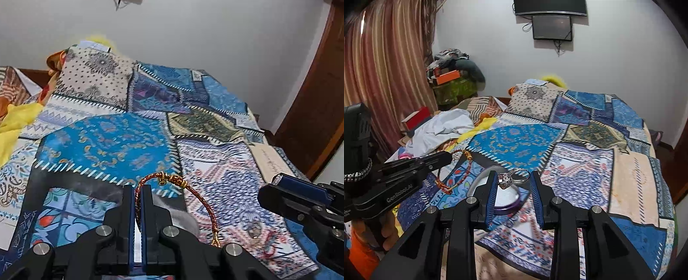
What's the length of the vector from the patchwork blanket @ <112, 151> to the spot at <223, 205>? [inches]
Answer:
7.4 in
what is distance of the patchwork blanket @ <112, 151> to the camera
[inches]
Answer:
12.1 in
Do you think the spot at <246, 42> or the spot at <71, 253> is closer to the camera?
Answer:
The spot at <71, 253>
